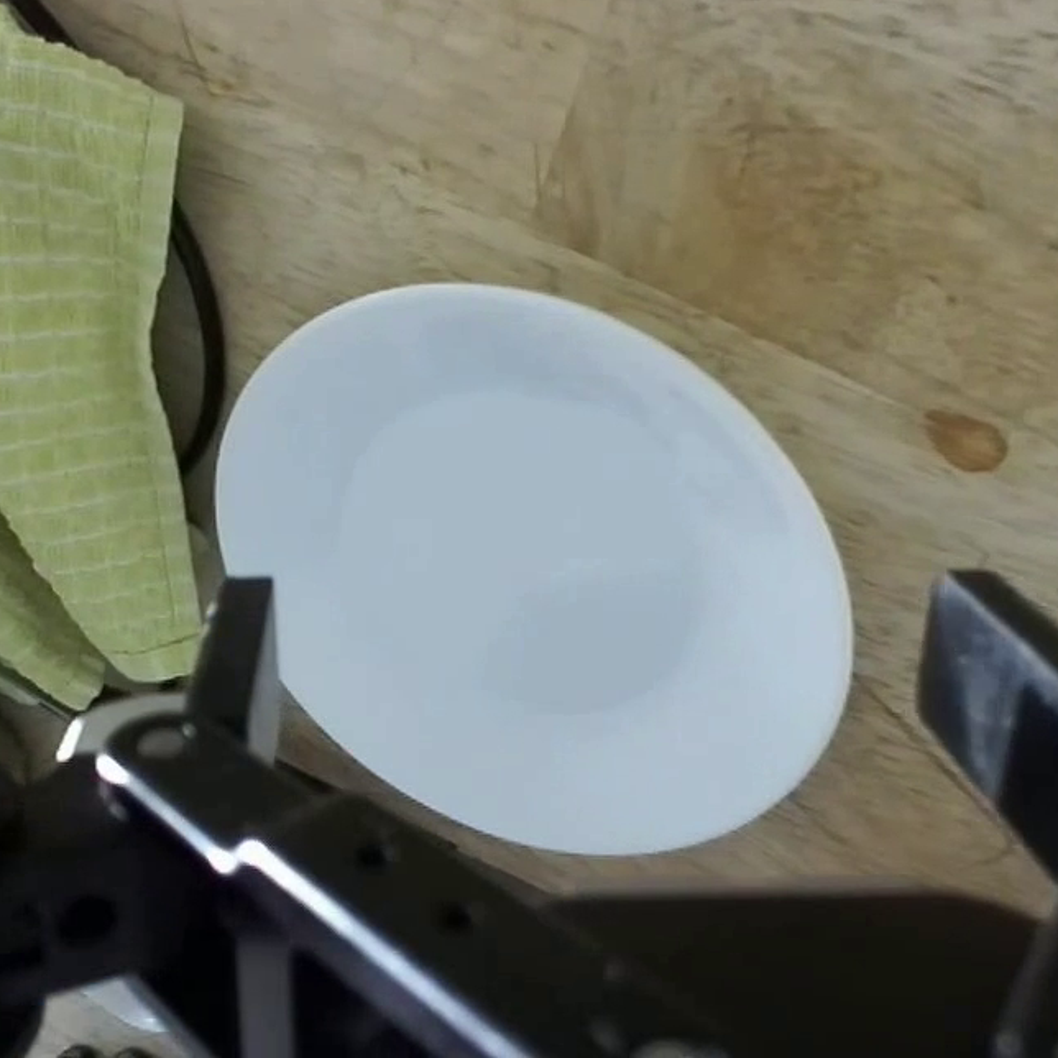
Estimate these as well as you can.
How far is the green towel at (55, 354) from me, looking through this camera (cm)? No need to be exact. About 33 centimeters.
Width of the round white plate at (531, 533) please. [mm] About 171 millimeters.
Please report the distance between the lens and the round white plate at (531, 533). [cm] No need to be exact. About 32 centimeters.
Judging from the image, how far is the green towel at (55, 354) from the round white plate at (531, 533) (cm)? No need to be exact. About 14 centimeters.
